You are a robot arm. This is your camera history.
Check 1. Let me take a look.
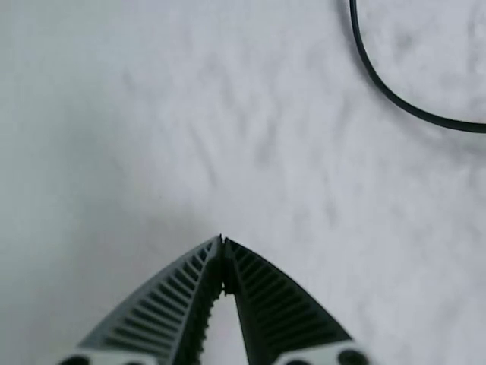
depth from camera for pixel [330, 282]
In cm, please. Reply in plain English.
Pixel [330, 282] has a depth from the camera of 13.7 centimeters.
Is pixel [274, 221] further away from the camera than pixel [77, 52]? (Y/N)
N
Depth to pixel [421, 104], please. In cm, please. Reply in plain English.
Relative to the camera, pixel [421, 104] sits at a depth of 14.8 centimeters.
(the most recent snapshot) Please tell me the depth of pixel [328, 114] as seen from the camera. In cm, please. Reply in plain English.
Pixel [328, 114] sits 15.2 centimeters from the camera.
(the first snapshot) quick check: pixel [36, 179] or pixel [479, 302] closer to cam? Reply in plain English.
Between pixel [479, 302] and pixel [36, 179], the nearer to the camera turns out to be pixel [479, 302].
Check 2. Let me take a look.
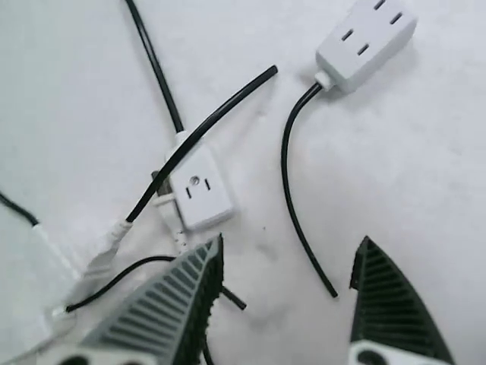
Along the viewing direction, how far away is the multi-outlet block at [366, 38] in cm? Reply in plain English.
Seen from the camera, the multi-outlet block at [366, 38] lies at a depth of 16.3 centimeters.
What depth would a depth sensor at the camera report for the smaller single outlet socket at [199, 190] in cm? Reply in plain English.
Along the camera's viewing axis, the smaller single outlet socket at [199, 190] is 18.0 centimeters out.
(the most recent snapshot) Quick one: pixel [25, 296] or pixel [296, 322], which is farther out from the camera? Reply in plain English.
Of pixel [296, 322] and pixel [25, 296], the more distant from the viewpoint is pixel [25, 296].
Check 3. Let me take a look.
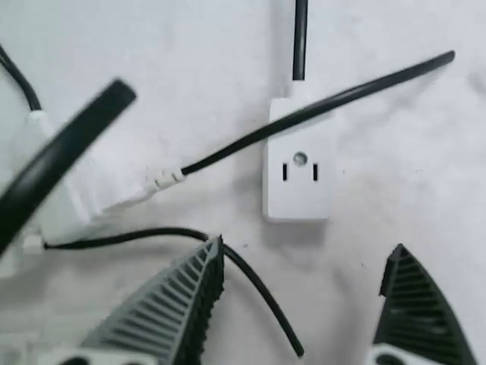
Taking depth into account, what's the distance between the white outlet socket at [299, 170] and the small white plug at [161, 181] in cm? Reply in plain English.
Measured point to point, the white outlet socket at [299, 170] and the small white plug at [161, 181] are 5.2 centimeters apart.
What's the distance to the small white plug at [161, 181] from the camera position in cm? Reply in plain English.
Looking through the camera, the small white plug at [161, 181] is about 13.3 centimeters away.
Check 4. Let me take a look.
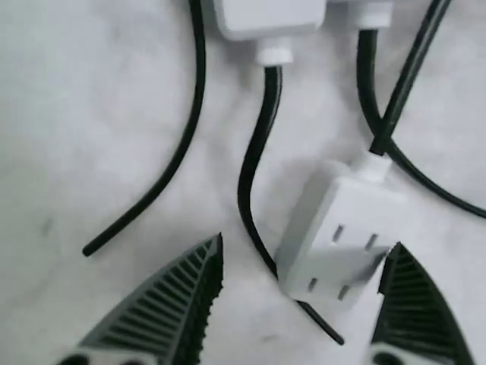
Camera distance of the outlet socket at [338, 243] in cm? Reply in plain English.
Measured from the camera, the outlet socket at [338, 243] is 12.6 centimeters away.
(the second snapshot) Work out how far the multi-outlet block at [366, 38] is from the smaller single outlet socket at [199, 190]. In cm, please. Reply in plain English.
The distance of the multi-outlet block at [366, 38] from the smaller single outlet socket at [199, 190] is about 10.9 centimeters.
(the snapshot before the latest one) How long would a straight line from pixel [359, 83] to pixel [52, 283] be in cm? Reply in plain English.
Measured in 3D, the distance from pixel [359, 83] to pixel [52, 283] is 15.0 centimeters.
